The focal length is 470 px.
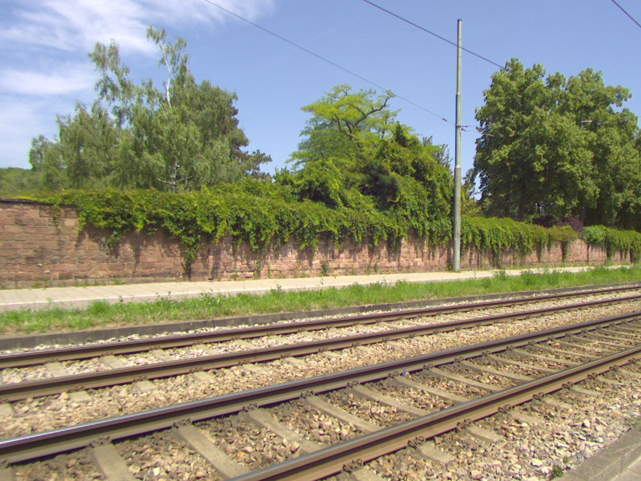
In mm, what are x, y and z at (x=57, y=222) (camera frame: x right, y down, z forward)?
(-6614, -437, 12352)

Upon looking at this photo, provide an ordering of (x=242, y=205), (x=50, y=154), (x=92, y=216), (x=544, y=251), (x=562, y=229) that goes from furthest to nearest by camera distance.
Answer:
(x=50, y=154), (x=562, y=229), (x=544, y=251), (x=242, y=205), (x=92, y=216)

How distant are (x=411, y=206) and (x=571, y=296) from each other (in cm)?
767

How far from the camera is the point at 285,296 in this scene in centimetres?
1056

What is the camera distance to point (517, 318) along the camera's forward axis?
1005 cm

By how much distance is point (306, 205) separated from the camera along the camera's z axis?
17.2 meters

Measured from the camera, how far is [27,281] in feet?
39.2

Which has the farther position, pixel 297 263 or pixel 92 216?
pixel 297 263

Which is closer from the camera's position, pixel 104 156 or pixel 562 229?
pixel 562 229

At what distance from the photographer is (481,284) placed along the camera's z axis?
1451cm

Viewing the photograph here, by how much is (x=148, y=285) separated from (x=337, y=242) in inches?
281

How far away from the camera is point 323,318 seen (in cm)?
978

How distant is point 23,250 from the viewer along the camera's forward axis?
11916 mm

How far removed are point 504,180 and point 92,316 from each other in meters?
33.4

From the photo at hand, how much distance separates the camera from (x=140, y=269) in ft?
44.4

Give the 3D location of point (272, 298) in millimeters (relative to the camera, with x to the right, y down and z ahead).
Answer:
(-1017, 1193, 10198)

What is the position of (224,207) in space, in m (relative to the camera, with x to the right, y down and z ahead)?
(-2.88, -0.96, 14.54)

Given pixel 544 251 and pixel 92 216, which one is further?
pixel 544 251

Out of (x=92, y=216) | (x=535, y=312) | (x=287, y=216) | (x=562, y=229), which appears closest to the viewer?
(x=535, y=312)

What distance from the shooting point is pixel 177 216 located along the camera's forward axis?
13862 mm

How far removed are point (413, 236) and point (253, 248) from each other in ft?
27.3

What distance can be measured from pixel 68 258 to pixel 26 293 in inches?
63.3

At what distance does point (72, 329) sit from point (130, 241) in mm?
6427
